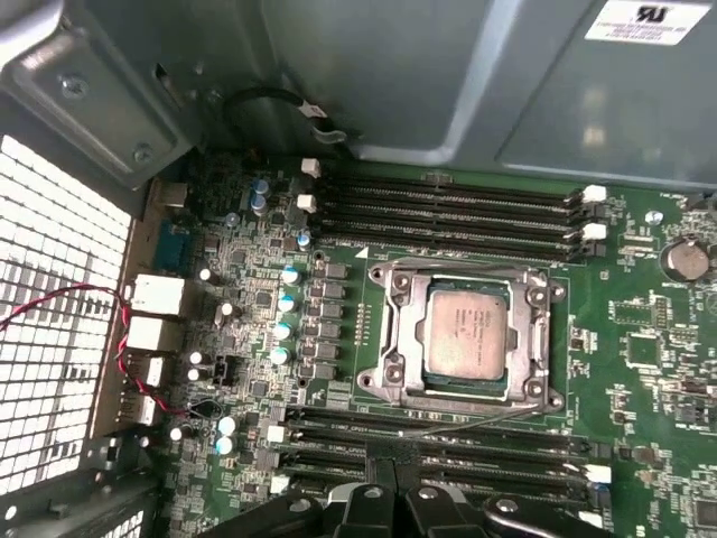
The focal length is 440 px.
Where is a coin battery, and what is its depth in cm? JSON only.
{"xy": [685, 260], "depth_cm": 22.7}
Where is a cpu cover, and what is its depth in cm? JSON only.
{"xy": [527, 336], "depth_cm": 22.0}
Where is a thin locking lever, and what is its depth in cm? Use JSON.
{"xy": [471, 424], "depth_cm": 21.7}
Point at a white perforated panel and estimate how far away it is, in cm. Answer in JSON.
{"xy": [46, 336], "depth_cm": 15.9}
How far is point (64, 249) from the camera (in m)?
0.162
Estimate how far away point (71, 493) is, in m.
0.176
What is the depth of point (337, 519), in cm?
10.2
